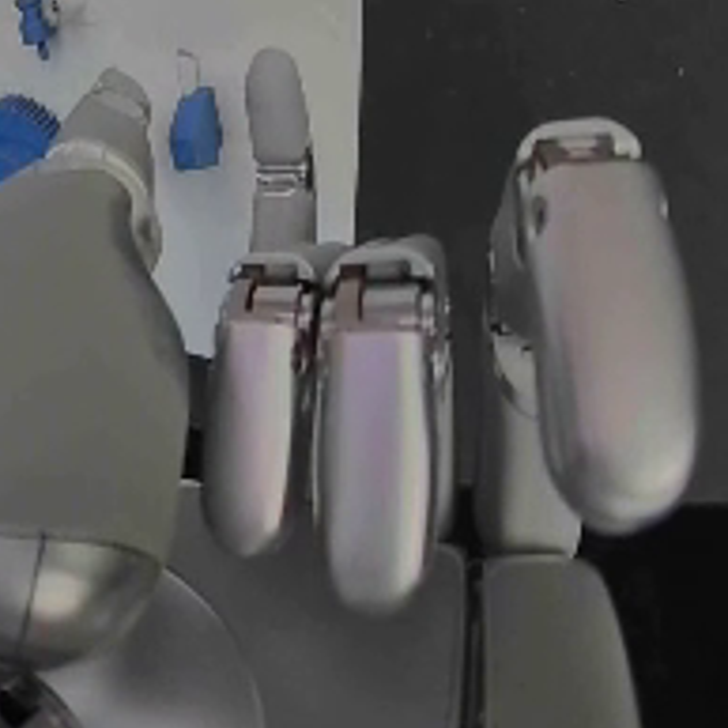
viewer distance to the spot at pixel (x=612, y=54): 14.3 cm
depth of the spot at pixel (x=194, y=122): 14.3 cm
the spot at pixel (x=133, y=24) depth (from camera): 14.2 cm
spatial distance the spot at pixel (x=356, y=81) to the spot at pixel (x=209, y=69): 4.9 cm
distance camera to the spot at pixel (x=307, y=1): 13.6 cm
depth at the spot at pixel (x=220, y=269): 20.2 cm
